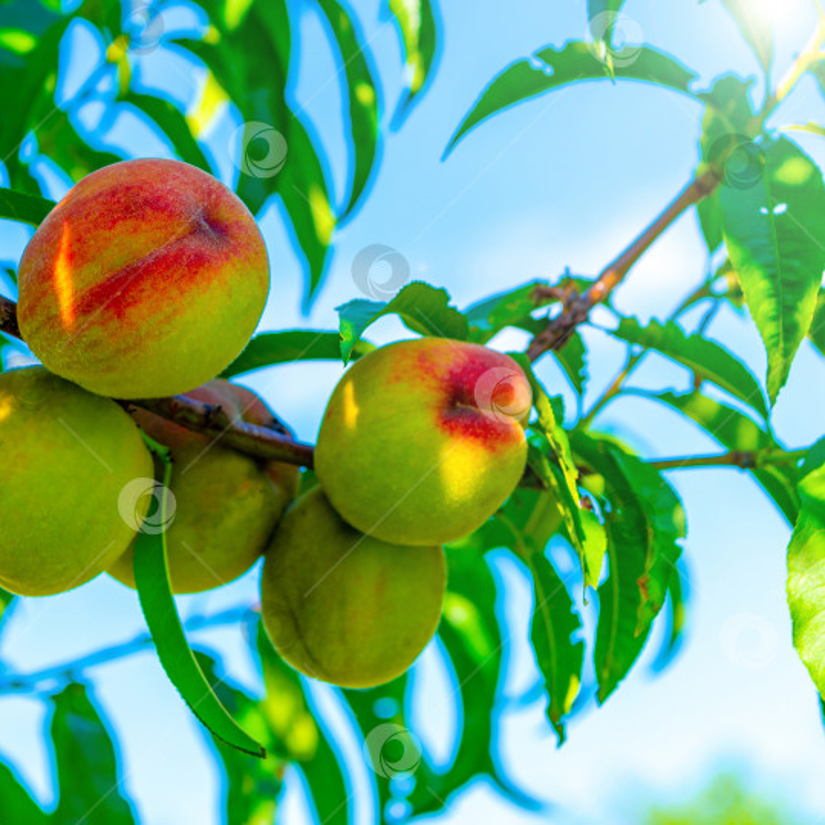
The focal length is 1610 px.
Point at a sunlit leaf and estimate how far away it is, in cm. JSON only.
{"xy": [779, 248], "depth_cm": 42.2}
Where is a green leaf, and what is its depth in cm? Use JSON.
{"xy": [175, 635], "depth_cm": 41.5}
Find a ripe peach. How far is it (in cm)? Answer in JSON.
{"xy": [144, 280], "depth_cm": 41.5}
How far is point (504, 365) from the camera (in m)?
0.45
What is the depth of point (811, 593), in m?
0.41
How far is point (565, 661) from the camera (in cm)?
50.5
